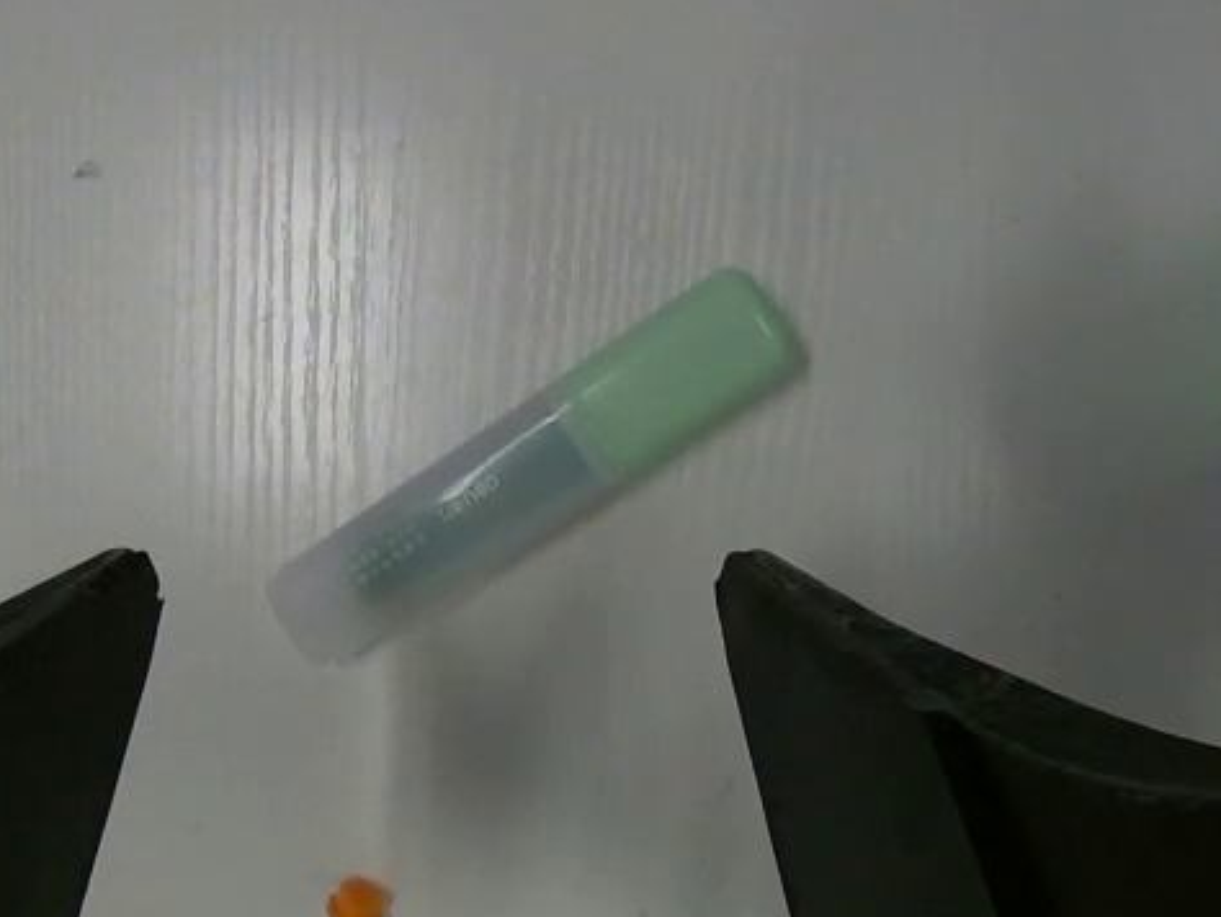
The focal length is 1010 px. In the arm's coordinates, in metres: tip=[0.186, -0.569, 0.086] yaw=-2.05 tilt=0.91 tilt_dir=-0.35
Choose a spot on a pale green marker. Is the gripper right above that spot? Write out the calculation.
Pale green marker: pixel (717, 349)
Where the gripper would land: (486, 543)
Gap right in the picture ≈ 0.045 m
Gap up in the picture ≈ 0.038 m
Picture right, in the arm's axes = (cos(yaw), sin(yaw)) = (cos(-2.05), sin(-2.05)) = (-0.461, -0.887)
Picture up, in the arm's axes = (-sin(yaw), cos(yaw)) = (0.887, -0.461)
Move = gap right × picture right + gap up × picture up = 0.045 × (-0.461, -0.887) + 0.038 × (0.887, -0.461) = (0.013, -0.057) m
New position = tip + move = (0.186, -0.569) + (0.013, -0.057) = (0.199, -0.626) m
Distance to move = √(0.013² + (-0.057)²) = 0.058 m
Lined up (within 0.02 m)? 0.058 ≥ 0.02, so no
